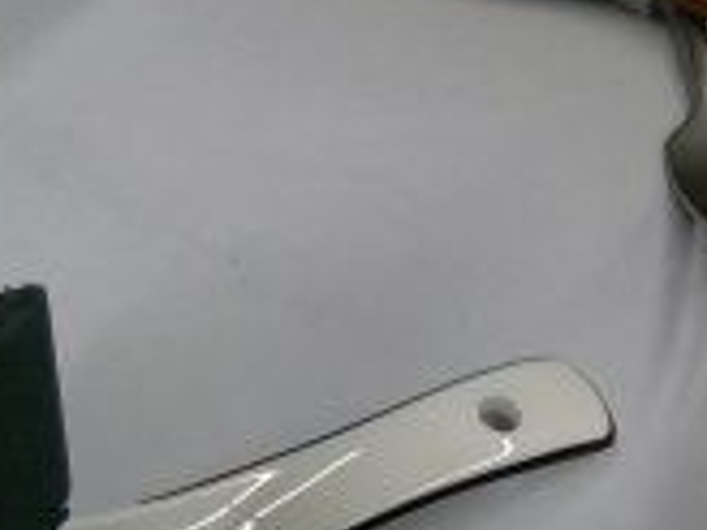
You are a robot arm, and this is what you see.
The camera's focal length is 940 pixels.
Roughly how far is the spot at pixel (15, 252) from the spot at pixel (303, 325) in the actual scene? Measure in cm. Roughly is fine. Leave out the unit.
5
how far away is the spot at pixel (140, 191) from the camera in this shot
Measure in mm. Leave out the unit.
172
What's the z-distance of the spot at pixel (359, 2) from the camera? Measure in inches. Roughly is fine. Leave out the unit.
8
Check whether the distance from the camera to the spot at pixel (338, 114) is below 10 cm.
No
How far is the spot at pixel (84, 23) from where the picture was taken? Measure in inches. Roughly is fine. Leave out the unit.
8
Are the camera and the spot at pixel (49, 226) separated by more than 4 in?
Yes
